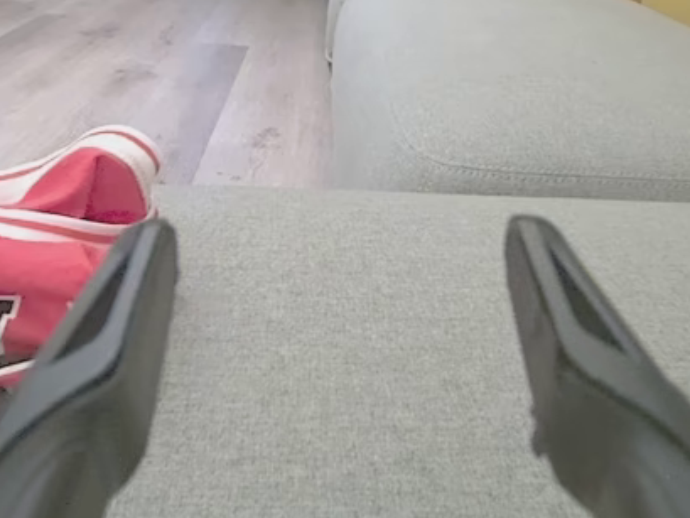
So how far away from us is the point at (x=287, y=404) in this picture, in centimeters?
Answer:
Depth: 30.8cm.
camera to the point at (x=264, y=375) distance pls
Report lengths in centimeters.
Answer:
Roughly 32.2cm from the viewpoint.
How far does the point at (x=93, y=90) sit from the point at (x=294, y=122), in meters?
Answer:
0.521m or so.
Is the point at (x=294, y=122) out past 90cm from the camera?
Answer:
yes
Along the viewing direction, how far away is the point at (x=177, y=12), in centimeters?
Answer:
Roughly 286.3cm.
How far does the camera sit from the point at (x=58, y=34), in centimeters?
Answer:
Maybe 245.0cm.
